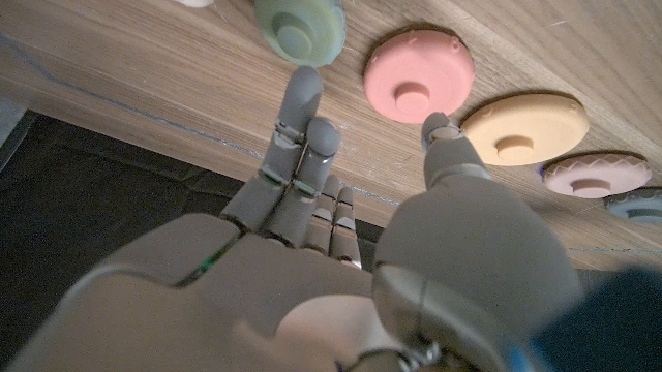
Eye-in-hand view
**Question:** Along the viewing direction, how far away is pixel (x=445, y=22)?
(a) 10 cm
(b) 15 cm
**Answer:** b

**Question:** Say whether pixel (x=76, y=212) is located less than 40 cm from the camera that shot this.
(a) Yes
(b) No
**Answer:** b

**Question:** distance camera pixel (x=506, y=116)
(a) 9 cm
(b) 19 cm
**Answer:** b

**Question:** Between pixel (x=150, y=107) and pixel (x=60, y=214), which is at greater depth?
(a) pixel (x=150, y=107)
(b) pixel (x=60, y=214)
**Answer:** b

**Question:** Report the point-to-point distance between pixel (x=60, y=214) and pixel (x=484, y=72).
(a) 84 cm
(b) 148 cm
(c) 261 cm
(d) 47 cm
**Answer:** a

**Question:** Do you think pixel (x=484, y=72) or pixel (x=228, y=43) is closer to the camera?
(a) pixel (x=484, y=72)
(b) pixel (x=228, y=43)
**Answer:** a

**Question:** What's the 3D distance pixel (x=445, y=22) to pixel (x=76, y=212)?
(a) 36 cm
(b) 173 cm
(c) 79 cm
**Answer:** c

